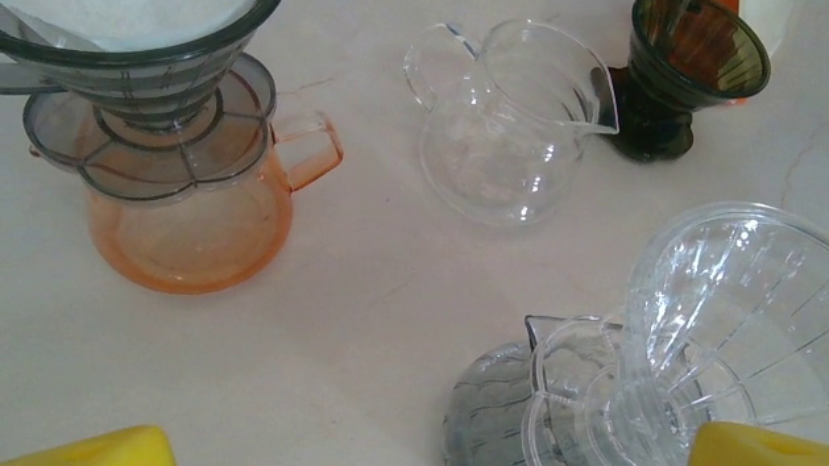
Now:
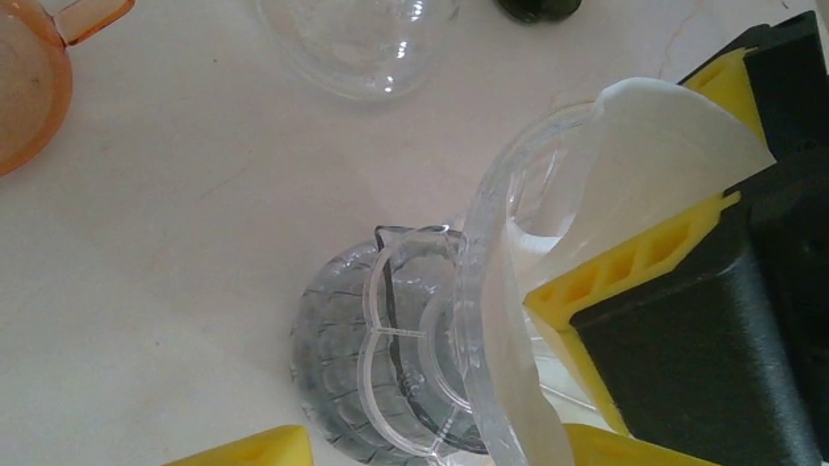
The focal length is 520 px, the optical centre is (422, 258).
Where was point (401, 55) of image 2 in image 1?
[534, 191]
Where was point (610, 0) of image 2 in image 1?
[722, 139]
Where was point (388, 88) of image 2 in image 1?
[523, 217]
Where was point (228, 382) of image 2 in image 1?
[390, 461]
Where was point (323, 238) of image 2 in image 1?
[471, 341]
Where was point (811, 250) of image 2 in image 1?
moved
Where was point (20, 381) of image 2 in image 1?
[235, 441]
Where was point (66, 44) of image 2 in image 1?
[292, 190]
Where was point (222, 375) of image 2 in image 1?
[385, 455]
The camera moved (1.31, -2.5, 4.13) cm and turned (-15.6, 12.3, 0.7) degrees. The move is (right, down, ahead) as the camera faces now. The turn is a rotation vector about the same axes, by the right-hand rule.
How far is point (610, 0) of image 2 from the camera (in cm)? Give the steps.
Match in image 1: (722, 139)
Lens distortion: small
Corrected for the turn = (722, 139) rotated by (15.6, -12.3, -0.7) degrees = (607, -7)
Disparity in y = -7 - 0 = -7 px, too small to triangulate
Depth: about 39.9 cm
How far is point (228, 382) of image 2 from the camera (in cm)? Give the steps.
Match in image 1: (390, 461)
Lens distortion: small
Corrected for the turn = (390, 461) rotated by (15.6, -12.3, -0.7) degrees = (282, 315)
Disparity in y = 315 - 382 = -67 px
Pixels from centre = 315 - 258 = 57 px
Depth = (focal length * move down - pixels from centre * move ahead) / disparity = (520 * (-2.5) - 57 * 4.13) / (-67) = (-1300 - 235.41) / (-67) = -1535.41 / (-67) = 22.9 cm
